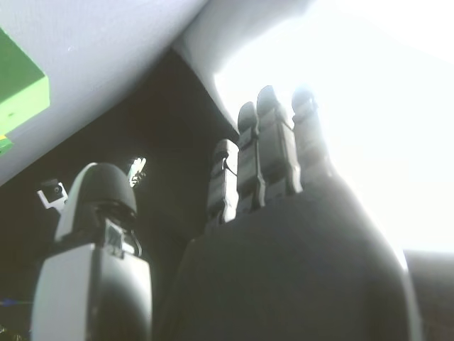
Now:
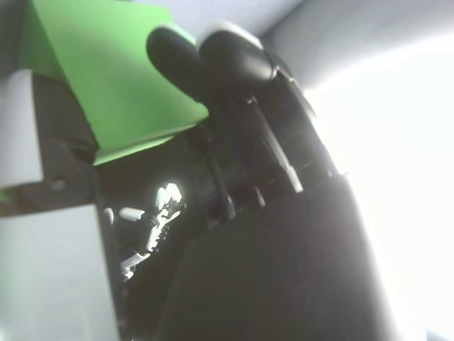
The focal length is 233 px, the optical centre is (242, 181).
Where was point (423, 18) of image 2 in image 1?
[267, 19]
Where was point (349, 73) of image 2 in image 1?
[238, 57]
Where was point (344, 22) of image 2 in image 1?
[227, 25]
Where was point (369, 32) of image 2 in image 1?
[242, 30]
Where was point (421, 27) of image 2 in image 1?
[267, 24]
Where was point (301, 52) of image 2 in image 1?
[207, 47]
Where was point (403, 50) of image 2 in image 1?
[262, 38]
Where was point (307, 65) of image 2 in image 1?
[212, 56]
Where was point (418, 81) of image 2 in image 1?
[275, 56]
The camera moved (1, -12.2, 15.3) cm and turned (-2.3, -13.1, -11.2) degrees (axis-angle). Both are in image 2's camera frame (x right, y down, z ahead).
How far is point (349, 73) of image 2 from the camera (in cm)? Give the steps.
In image 1: (238, 57)
Lens distortion: small
With the camera's turn undone = (238, 57) rotated by (2.3, 13.1, 11.2) degrees = (319, 47)
Shift in x = 319 - 349 = -30 px
Pixels from centre = 319 - 242 = 77 px
Depth = (focal length * move right - pixels from centre * move ahead) / shift = (233 * 1 - 77 * 15.3) / (-30) = (233 - 1178.1) / (-30) = -945.1 / (-30) = 31.5 cm
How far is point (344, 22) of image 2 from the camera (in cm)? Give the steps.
In image 1: (227, 25)
Lens distortion: small
With the camera's turn undone = (227, 25) rotated by (2.3, 13.1, 11.2) degrees = (314, 12)
Shift in x = 314 - 344 = -30 px
Pixels from centre = 314 - 242 = 72 px
Depth = (focal length * move right - pixels from centre * move ahead) / shift = (233 * 1 - 72 * 15.3) / (-30) = (233 - 1101.6) / (-30) = -868.6 / (-30) = 29.0 cm
